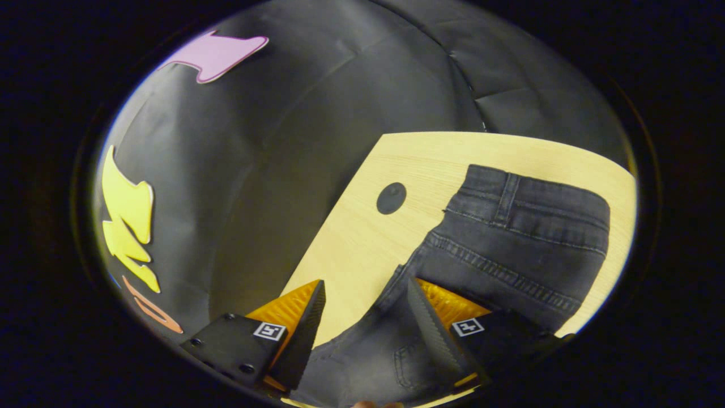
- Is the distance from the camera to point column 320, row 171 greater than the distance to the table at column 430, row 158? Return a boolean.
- True
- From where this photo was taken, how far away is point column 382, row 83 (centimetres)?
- 30.5 cm from the camera.
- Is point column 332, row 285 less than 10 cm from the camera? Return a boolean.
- False
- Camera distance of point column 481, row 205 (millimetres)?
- 140 mm or so.
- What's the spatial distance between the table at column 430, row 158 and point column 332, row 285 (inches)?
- About 10.3 in, straight-line.
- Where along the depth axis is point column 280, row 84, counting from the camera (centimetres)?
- About 22.6 cm from the camera.
